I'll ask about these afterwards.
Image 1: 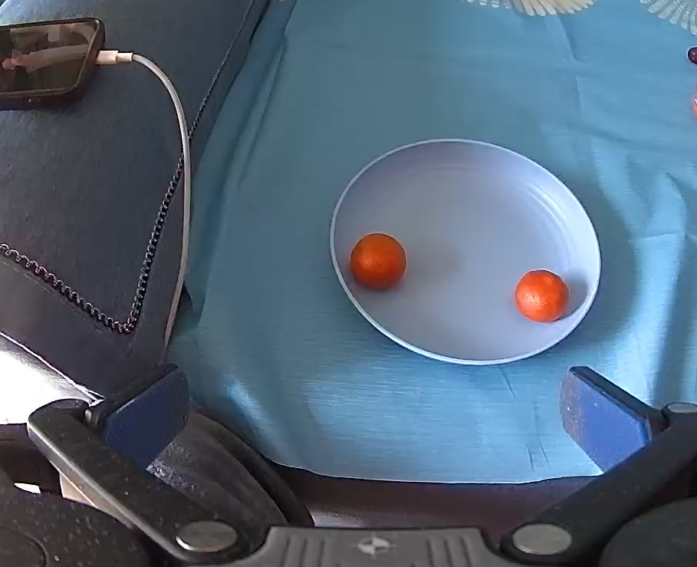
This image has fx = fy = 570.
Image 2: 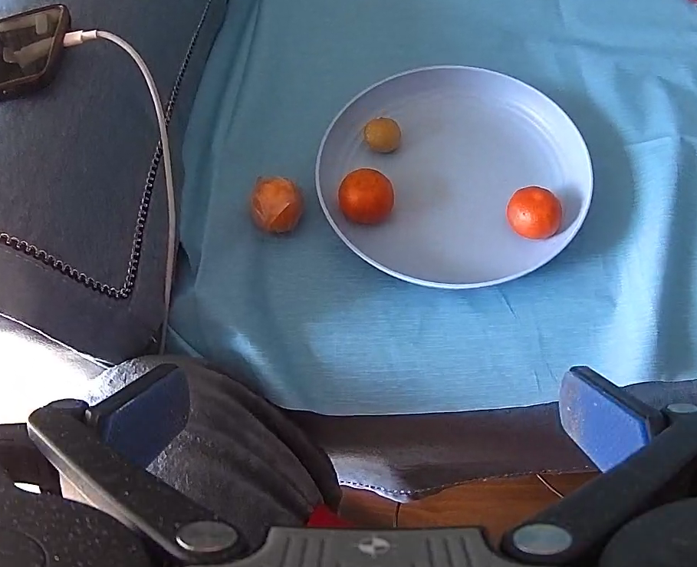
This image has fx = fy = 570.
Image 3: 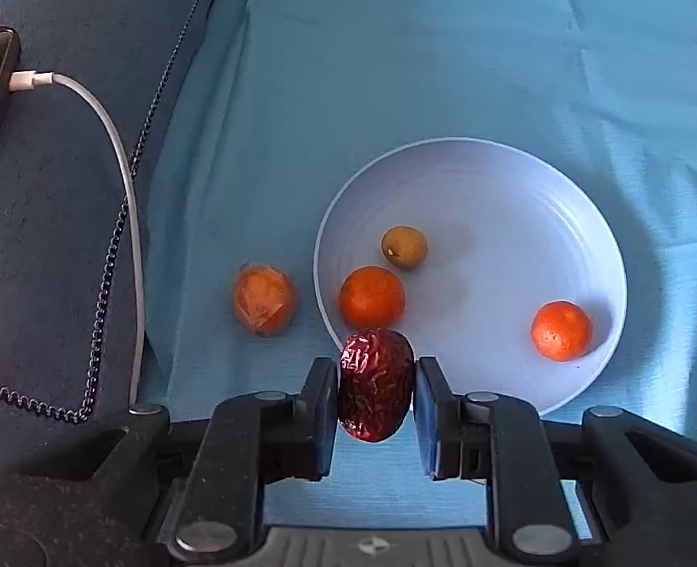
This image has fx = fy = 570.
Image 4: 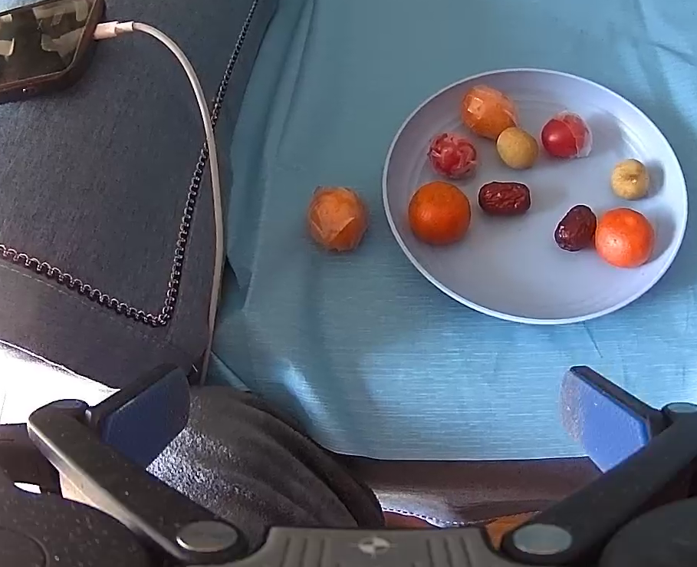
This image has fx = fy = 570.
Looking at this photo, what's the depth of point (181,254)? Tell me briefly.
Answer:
In camera coordinates, point (181,254) has a depth of 32.7 cm.
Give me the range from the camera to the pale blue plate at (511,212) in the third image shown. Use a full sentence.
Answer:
The picture puts the pale blue plate at (511,212) in the third image shown at a depth of 37.6 cm.
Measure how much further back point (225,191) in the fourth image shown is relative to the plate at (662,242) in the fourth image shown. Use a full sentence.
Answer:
The difference in camera distance, point (225,191) in the fourth image shown minus the plate at (662,242) in the fourth image shown, is 6.3 cm.
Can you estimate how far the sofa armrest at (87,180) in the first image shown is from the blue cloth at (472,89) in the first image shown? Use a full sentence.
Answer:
The direct distance between the blue cloth at (472,89) in the first image shown and the sofa armrest at (87,180) in the first image shown works out to 37.3 cm.
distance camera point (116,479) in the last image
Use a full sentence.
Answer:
Point (116,479) in the last image is at a depth of 7.5 cm.
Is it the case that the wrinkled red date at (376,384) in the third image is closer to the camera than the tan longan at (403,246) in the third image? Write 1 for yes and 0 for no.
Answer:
1
